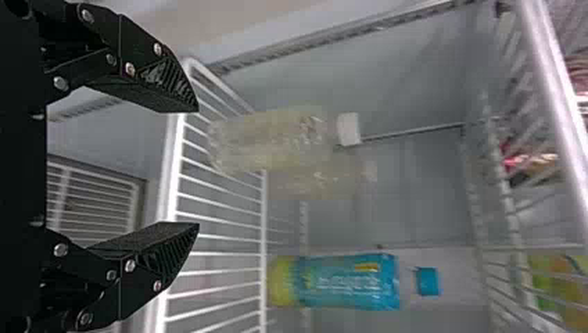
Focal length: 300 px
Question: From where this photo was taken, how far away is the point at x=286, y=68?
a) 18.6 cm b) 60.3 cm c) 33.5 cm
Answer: c

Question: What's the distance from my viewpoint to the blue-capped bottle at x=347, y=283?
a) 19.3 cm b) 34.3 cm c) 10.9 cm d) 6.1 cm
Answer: b

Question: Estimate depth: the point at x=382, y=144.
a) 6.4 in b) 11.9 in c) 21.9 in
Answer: c

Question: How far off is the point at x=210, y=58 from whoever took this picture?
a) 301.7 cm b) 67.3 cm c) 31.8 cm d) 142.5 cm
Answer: c

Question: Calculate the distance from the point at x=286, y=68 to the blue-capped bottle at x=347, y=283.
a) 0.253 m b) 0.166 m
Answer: a

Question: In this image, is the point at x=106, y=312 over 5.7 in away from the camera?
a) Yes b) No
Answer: b

